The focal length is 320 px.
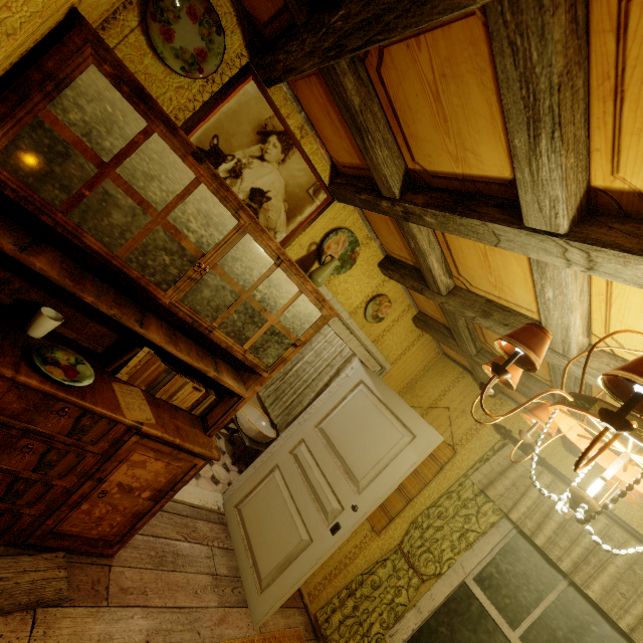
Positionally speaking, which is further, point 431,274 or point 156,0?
point 431,274

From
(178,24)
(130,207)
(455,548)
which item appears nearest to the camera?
(130,207)

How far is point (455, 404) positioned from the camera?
11.5 ft

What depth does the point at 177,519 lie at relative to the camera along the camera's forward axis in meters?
2.78

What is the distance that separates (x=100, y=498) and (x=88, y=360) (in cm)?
82

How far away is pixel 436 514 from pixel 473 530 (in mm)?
313

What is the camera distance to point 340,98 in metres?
1.44

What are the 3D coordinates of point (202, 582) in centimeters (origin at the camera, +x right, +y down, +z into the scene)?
(-93, 203, 250)

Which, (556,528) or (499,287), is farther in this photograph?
(556,528)

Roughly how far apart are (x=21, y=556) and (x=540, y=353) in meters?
2.66

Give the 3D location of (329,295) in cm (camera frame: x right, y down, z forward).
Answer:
(6, -21, 266)

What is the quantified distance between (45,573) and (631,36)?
310 centimetres

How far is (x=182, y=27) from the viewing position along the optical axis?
5.25 ft

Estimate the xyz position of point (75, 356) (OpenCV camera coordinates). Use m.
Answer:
(-1.32, 0.19, 1.73)

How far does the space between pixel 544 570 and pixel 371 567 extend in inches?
55.3

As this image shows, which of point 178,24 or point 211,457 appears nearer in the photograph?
point 178,24

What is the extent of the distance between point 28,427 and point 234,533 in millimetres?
2249

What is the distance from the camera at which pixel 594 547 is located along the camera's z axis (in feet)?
7.45

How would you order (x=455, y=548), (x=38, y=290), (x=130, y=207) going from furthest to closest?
(x=455, y=548)
(x=38, y=290)
(x=130, y=207)

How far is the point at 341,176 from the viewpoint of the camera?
7.50ft

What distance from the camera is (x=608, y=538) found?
2254mm

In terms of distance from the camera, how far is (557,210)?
3.33 ft

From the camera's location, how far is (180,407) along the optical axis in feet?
7.32
